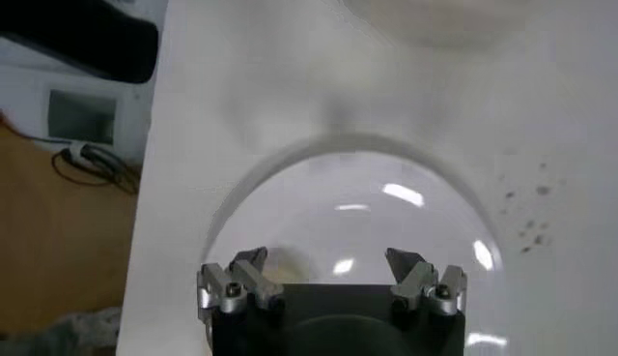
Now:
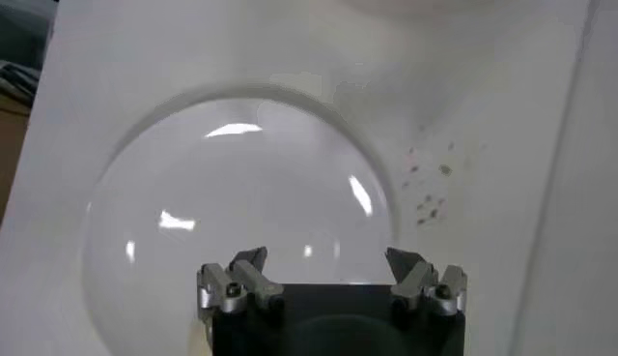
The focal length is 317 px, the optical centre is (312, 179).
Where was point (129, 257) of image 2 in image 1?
hidden
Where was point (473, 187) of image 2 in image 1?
[576, 204]
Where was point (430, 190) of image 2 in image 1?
[531, 213]
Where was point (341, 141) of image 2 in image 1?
[433, 179]
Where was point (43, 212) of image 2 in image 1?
[162, 288]
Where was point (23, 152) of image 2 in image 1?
[140, 234]
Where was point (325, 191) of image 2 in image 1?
[424, 231]
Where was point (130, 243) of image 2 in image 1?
hidden
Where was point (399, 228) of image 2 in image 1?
[504, 259]
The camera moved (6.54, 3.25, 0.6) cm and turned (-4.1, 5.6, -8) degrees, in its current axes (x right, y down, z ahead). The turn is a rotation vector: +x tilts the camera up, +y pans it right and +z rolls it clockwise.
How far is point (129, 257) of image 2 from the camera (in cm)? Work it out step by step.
In image 1: hidden, so can't triangulate
Depth ≈ 32.4 cm
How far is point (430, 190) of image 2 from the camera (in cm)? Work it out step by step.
In image 1: (531, 213)
Lens distortion: small
With the camera's turn undone = (531, 213) rotated by (4.1, -5.6, 8) degrees = (482, 215)
Shift in x = 482 - 430 = 52 px
Pixels from centre = 482 - 312 = 170 px
Depth = (focal length * move right - pixels from centre * move ahead) / shift = (317 * 6.54 - 170 * 0.6) / 52 = (2073.18 - 102) / 52 = 1971.18 / 52 = 37.9 cm
